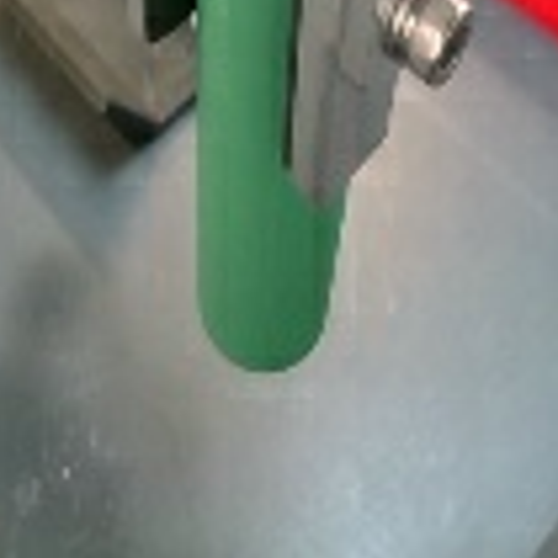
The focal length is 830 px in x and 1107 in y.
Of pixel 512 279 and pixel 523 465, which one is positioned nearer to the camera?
pixel 523 465

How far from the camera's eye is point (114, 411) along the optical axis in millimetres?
317

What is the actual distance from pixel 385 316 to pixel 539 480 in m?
0.07

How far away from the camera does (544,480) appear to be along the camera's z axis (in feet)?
1.03

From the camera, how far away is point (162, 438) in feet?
1.03

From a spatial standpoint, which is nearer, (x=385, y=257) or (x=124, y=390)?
(x=124, y=390)

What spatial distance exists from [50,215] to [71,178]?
18 mm

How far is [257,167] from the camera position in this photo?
0.501 ft

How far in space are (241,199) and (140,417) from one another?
0.564ft

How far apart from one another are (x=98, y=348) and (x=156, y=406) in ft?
0.10

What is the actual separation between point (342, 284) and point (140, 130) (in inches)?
4.20

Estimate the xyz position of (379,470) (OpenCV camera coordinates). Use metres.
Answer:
(0.037, 0.053, 0.313)

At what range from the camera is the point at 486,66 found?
407 millimetres

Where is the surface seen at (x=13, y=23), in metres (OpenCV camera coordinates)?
(-0.135, -0.097, 0.407)

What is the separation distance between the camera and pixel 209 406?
1.053 ft

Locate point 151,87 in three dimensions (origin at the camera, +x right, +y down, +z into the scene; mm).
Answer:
(-60, -67, 383)

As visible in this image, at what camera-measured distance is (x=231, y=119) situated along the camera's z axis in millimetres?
148

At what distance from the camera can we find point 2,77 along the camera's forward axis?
1.283ft

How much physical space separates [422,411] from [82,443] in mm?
130

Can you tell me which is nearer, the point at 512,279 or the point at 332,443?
the point at 332,443

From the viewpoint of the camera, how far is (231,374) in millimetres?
328
